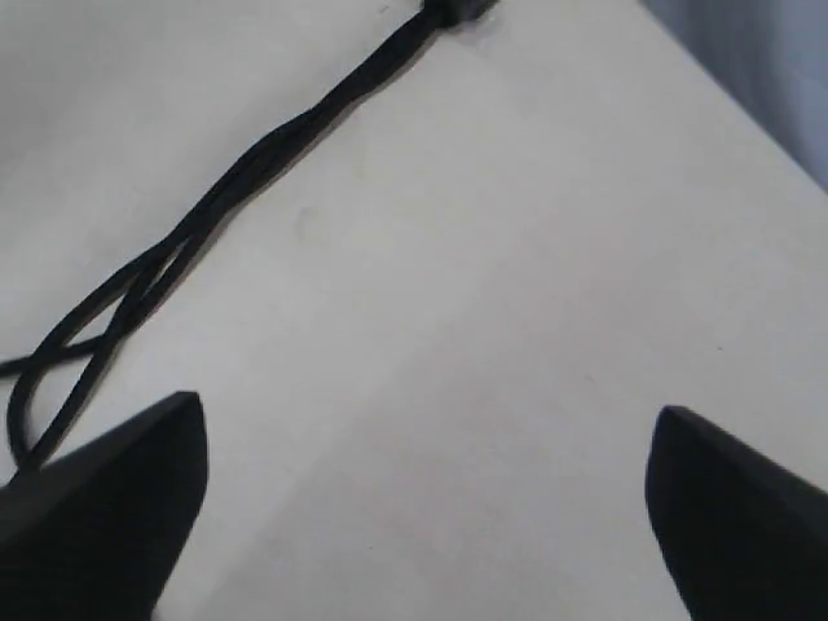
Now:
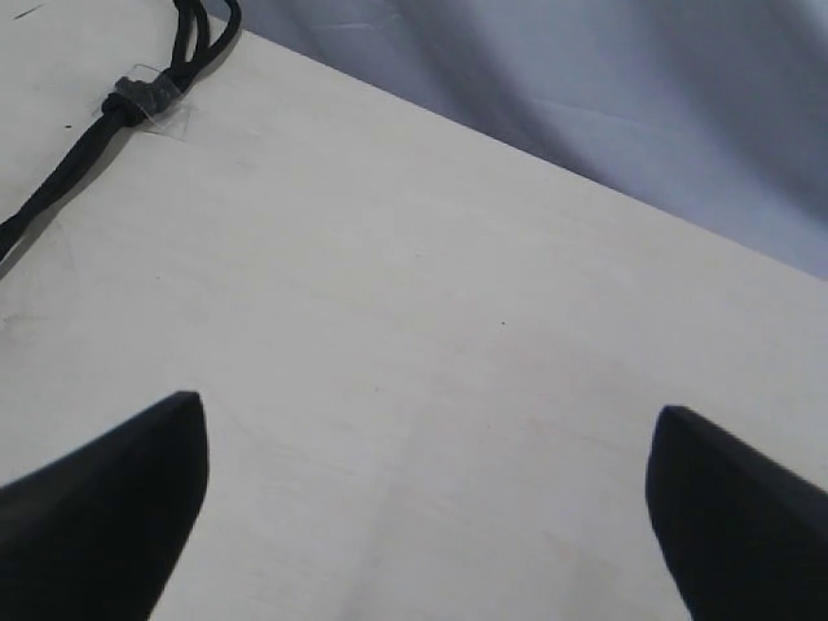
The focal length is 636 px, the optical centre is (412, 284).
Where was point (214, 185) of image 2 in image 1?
[499, 117]
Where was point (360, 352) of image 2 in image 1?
[588, 337]
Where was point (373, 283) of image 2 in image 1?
[617, 271]
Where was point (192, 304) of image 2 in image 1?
[455, 240]
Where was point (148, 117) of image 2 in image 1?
[462, 21]
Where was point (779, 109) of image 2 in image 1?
out of view
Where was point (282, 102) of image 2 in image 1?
[583, 38]
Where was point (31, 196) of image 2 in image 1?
[341, 80]
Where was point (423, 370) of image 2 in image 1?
[639, 374]
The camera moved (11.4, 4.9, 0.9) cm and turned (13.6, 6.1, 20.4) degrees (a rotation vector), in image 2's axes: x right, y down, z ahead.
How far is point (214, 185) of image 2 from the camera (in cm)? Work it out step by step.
In image 1: (499, 117)
Lens distortion: small
With the camera's turn undone = (499, 117) rotated by (-13.6, -6.1, -20.4) degrees = (395, 262)
Parallax in x = 395 − 214 = 181 px
Pixels from centre = 395 − 412 = -17 px
Depth = (focal length × move right − pixels from centre × move ahead) / parallax = (636 × 11.4 − (-17) × 0.9) / 181 = (7250.4 − (-15.3)) / 181 = 7265.7 / 181 = 40.1 cm
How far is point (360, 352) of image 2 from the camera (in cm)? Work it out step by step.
In image 1: (588, 337)
Lens distortion: small
With the camera's turn undone = (588, 337) rotated by (-13.6, -6.1, -20.4) degrees = (557, 433)
Parallax in x = 557 − 360 = 197 px
Pixels from centre = 557 − 412 = 145 px
Depth = (focal length × move right − pixels from centre × move ahead) / parallax = (636 × 11.4 − 145 × 0.9) / 197 = (7250.4 − 130.5) / 197 = 7119.9 / 197 = 36.1 cm
